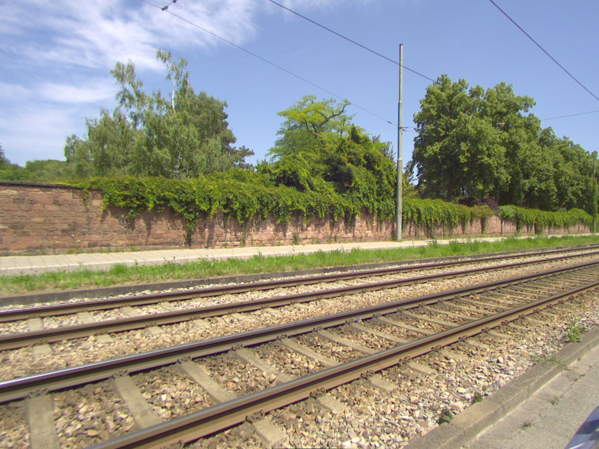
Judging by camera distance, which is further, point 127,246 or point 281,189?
point 281,189

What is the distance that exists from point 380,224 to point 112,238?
14.5 meters

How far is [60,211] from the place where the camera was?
38.7 feet

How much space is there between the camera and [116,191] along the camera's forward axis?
12.5m

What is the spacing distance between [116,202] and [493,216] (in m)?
30.3

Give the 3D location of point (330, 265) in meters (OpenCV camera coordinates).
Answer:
(0.93, 1.14, 10.89)

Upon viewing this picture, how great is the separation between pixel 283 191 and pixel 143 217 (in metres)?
6.19

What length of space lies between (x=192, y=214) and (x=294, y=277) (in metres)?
6.05

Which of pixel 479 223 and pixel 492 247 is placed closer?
pixel 492 247

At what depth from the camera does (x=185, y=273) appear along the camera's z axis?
28.0ft

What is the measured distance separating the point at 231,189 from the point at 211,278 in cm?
706

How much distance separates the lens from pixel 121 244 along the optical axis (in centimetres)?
1284

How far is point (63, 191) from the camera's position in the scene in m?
11.8

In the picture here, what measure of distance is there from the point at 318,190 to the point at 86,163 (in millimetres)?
45155

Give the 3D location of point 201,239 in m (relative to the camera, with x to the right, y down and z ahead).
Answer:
(-3.74, 0.55, 14.48)

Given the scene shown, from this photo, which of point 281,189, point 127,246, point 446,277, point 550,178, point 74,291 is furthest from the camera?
point 550,178

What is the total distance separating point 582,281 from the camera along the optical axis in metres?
9.92

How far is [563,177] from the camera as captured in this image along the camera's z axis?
47697 mm

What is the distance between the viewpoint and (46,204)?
11.6 m

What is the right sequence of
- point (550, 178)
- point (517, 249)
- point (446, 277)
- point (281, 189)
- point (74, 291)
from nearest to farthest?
point (74, 291) < point (446, 277) < point (281, 189) < point (517, 249) < point (550, 178)

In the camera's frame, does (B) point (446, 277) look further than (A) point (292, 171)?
No

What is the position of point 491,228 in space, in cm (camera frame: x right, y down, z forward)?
(1706, 34, 3235)

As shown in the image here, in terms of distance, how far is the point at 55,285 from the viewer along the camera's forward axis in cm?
700
